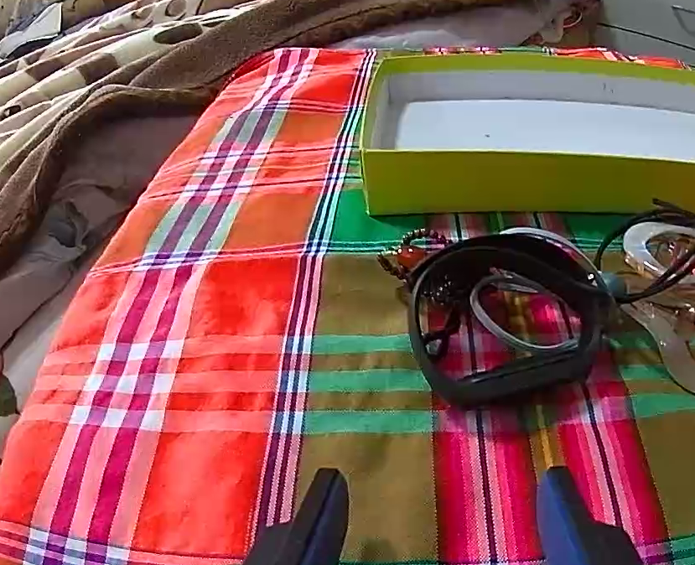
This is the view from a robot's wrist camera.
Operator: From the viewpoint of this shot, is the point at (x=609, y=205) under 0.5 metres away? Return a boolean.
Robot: true
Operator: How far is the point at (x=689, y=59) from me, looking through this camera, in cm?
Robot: Close to 75.3 centimetres.
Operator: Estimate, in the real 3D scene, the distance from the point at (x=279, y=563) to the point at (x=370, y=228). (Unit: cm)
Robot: Roughly 17.1 centimetres in a straight line.
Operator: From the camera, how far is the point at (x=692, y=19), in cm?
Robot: Roughly 70.5 centimetres.
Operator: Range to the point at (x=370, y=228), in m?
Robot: It's about 0.235 metres away.
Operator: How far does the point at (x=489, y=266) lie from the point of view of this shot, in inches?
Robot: I'd say 6.6 inches.
